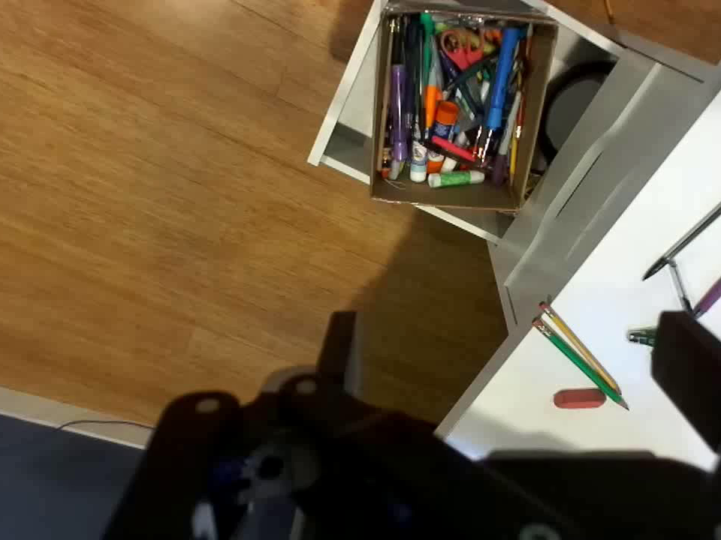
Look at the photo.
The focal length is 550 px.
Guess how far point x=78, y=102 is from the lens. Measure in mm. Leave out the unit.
1269
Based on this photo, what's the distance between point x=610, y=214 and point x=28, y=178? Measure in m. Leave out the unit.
1.343
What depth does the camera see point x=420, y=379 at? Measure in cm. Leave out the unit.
160.3
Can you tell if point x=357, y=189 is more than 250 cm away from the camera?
no
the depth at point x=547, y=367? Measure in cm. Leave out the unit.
61.2
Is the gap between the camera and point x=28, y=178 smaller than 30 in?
no
